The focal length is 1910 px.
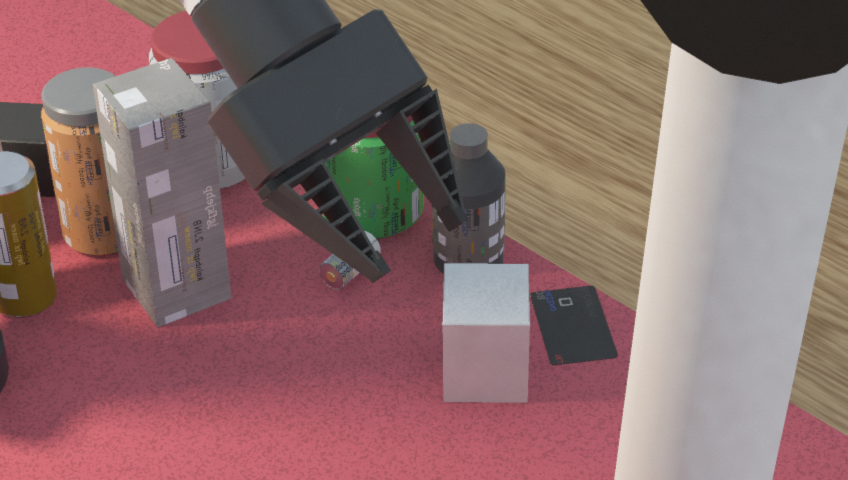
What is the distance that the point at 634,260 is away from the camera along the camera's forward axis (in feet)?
8.232

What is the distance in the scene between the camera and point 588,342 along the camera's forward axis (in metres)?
1.503

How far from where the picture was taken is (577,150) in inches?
105.97

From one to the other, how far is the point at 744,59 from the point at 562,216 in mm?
1841

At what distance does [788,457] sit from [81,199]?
59.6 centimetres

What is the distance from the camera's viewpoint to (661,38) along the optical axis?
9.519 ft

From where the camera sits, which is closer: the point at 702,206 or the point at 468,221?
the point at 702,206

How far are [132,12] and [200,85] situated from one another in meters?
1.441

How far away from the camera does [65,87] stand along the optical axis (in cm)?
152.0

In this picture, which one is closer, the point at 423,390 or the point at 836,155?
the point at 836,155

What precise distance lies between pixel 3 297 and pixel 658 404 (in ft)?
2.494

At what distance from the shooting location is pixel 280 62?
108.8 cm

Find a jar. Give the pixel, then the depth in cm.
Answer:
(78,160), 152.1 cm

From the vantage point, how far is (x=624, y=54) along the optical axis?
287.0 centimetres

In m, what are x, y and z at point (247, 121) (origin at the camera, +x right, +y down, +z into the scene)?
(-0.099, -0.067, 1.074)

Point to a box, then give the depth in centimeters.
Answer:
(164, 190), 144.7 centimeters

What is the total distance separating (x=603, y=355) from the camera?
1492 mm

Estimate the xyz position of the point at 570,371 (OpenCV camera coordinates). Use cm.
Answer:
(11.3, 10.2, 148.0)

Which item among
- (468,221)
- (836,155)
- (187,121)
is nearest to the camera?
(836,155)
